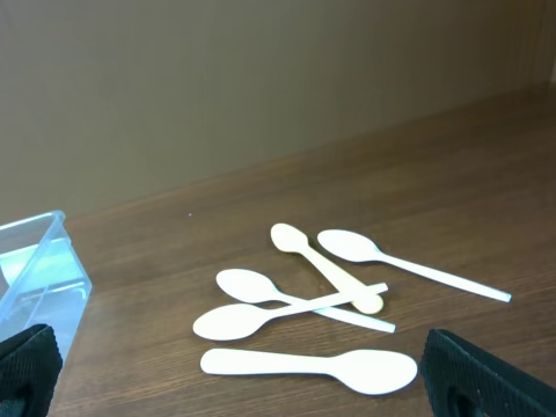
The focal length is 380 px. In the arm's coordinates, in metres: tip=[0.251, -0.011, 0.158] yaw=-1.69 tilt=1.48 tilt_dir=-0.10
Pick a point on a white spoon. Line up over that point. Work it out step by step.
White spoon: at (342, 242)
Where the gripper would land: below the image
Offset right in the image: about 0.065 m
Offset up in the image: about 0.259 m
Image right, in the arm's axes = (cos(yaw), sin(yaw)) = (cos(-1.69), sin(-1.69)) = (-0.119, -0.993)
Image up, in the arm's axes = (-sin(yaw), cos(yaw)) = (0.993, -0.119)
Move = offset right * image right + offset up * image up = 0.065 * (-0.119, -0.993) + 0.259 * (0.993, -0.119) = (0.249, -0.095) m
Target = tip + move = (0.251, -0.011) + (0.249, -0.095) = (0.500, -0.106) m
Distance to move = sqrt(0.249^2 + (-0.095)^2) = 0.267 m
Lined up before the move (within 0.02 m)? 0.267 >= 0.02, so no
